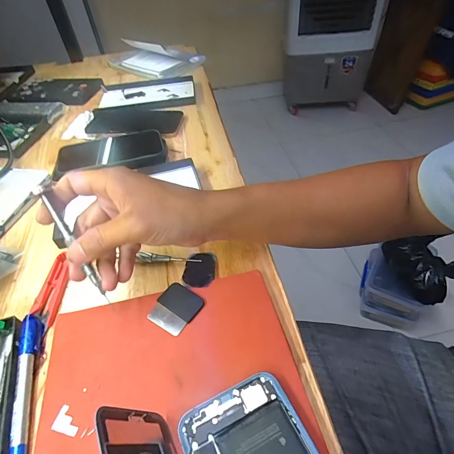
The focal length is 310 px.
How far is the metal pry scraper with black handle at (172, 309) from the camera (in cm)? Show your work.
Edge pixels: (189, 289), (162, 329)
Physical span ≈ 4.4 cm
Span in pixels = √((189 - 162)² + (329 - 289)²) = 48 px
Distance = focal length × physical span / span in pixels = 310 × 4.4 / 48 = 28.4 cm
